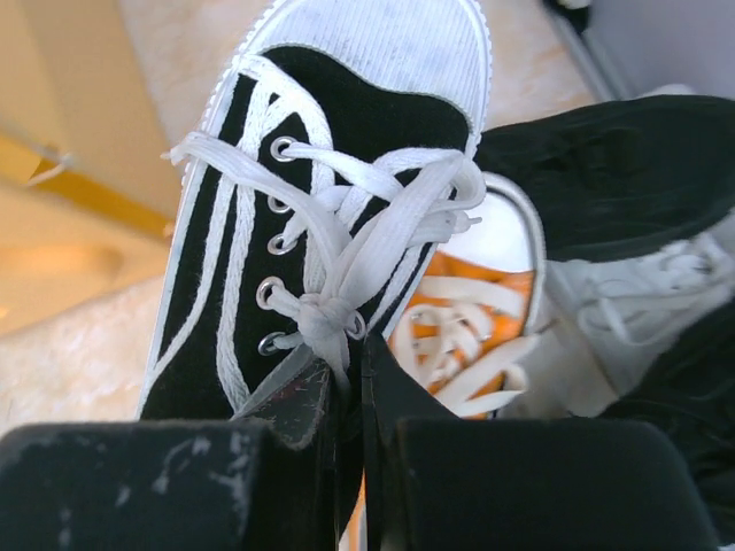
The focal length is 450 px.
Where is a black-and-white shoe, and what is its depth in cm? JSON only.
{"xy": [330, 175], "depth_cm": 14.8}
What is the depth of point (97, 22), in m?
0.358
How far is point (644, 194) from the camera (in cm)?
25.6
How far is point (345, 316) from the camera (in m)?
0.126
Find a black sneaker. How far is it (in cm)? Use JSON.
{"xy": [624, 178], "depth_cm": 25.6}
